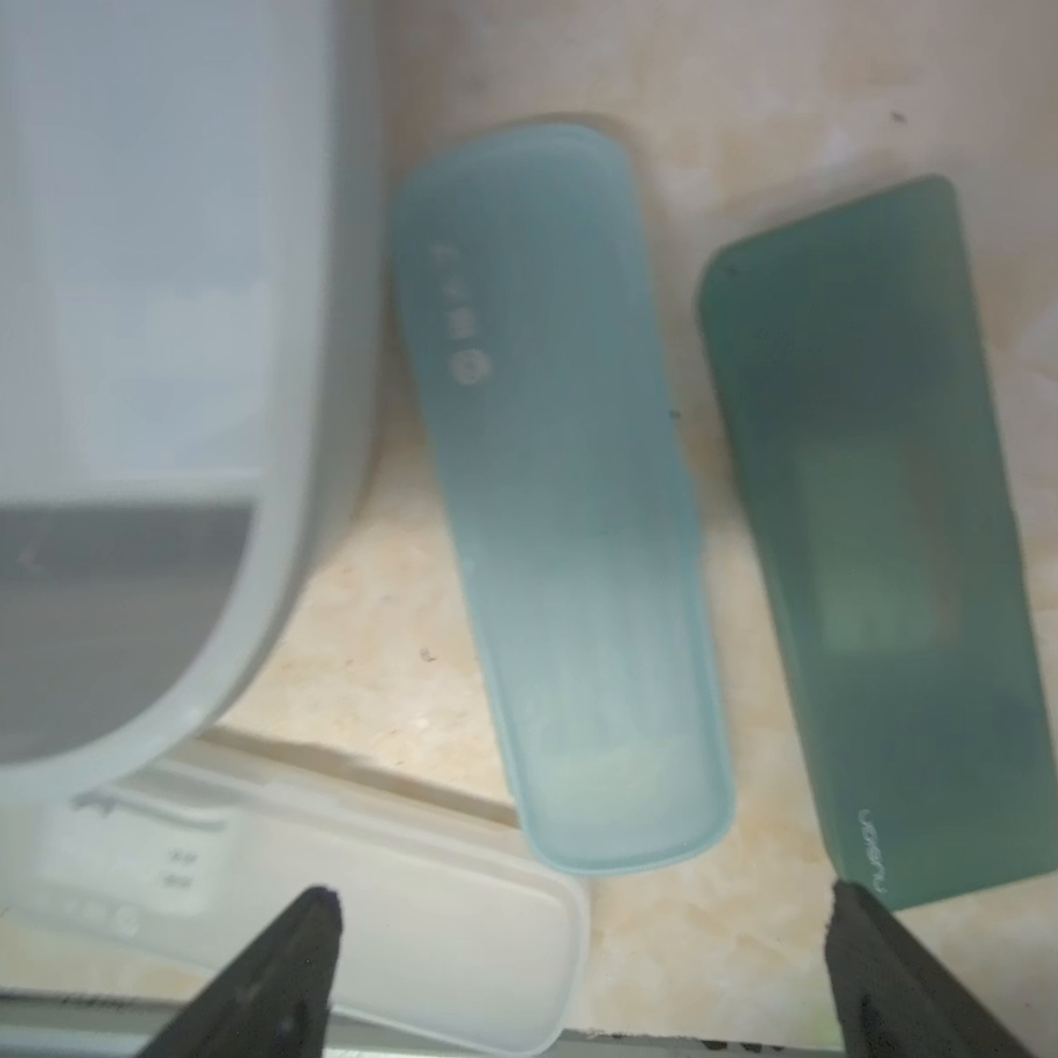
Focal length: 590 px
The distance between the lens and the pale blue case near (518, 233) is 169 millimeters.
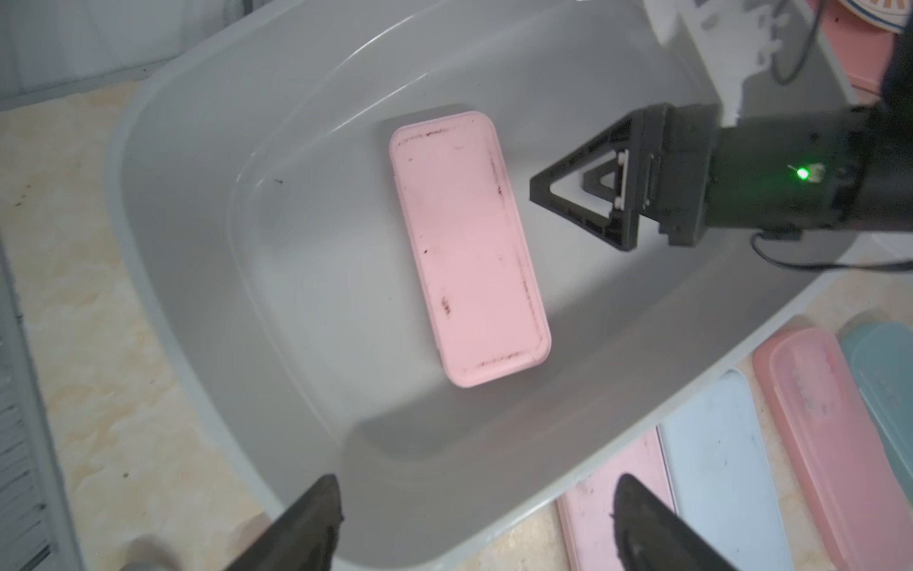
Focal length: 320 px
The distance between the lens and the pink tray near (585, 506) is 242 millimeters.
